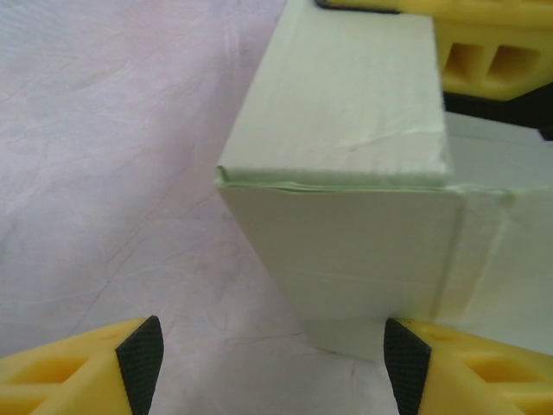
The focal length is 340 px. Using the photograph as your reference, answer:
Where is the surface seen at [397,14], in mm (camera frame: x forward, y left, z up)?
(84, -32, 48)

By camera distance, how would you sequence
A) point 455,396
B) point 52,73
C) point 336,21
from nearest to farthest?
point 455,396 → point 336,21 → point 52,73

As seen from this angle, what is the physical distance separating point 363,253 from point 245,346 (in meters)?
0.088

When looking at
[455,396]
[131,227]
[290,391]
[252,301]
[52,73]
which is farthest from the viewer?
[52,73]

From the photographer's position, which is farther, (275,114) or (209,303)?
(209,303)

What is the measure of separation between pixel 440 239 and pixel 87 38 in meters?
0.328

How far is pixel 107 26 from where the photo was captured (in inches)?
11.81

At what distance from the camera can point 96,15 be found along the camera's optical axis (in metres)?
0.311

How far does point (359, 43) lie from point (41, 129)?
215 mm

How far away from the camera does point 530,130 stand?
9.5 centimetres

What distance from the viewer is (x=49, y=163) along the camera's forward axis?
195mm

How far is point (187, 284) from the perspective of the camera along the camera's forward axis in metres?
0.153

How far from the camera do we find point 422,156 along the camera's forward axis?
54 millimetres

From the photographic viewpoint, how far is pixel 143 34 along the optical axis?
29.4 centimetres

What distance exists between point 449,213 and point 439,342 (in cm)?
3.5

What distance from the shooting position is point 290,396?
0.128m

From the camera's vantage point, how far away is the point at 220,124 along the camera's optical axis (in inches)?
8.81

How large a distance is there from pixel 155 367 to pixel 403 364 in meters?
0.064

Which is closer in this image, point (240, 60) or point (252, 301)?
point (252, 301)

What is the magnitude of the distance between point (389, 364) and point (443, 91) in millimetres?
77

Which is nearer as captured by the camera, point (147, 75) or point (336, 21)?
point (336, 21)

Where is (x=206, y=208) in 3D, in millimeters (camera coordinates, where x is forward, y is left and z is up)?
(180, 35, 0)

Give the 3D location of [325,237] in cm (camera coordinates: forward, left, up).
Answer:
(6.8, -1.1, -0.6)
